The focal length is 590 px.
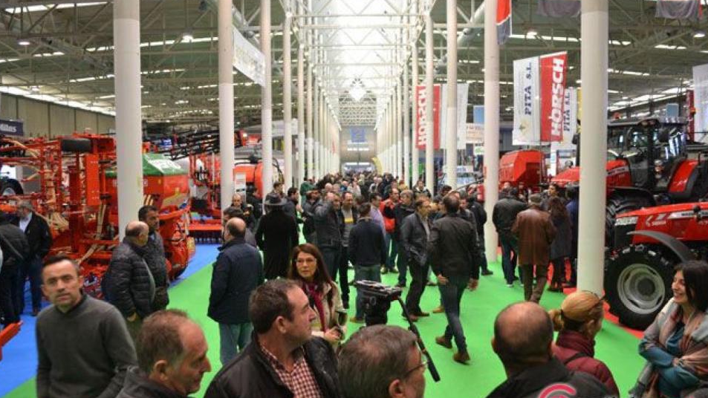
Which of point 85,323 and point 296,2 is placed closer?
point 85,323

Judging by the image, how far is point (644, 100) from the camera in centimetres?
4389

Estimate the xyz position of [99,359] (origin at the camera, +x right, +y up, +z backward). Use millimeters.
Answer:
(-1296, -818, -3003)

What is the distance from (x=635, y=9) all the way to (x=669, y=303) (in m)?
22.0

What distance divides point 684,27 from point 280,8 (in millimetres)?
15044

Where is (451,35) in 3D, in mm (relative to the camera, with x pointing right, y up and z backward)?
(2575, 4334, -15600)

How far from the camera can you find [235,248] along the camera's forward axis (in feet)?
16.5

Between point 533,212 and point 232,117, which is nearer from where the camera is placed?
point 533,212

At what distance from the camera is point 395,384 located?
6.21 feet

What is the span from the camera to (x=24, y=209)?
30.0ft

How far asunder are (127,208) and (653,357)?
6.28 m

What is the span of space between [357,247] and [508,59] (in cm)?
2811

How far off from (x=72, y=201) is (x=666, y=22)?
20406mm

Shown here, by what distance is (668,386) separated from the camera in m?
3.39

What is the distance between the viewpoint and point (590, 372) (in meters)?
2.54

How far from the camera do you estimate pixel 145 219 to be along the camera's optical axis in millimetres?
6070

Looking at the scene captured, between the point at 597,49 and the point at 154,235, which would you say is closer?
the point at 154,235

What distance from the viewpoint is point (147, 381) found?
6.77ft

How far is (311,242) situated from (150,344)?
7407 millimetres

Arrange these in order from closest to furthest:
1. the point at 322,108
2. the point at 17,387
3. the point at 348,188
1. the point at 17,387
2. the point at 348,188
3. the point at 322,108

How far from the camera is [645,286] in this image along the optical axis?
24.4 ft

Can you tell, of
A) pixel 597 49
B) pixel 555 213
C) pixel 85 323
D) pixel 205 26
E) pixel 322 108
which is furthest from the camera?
pixel 322 108

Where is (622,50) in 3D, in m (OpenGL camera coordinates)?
(10.91, 6.06, -24.05)
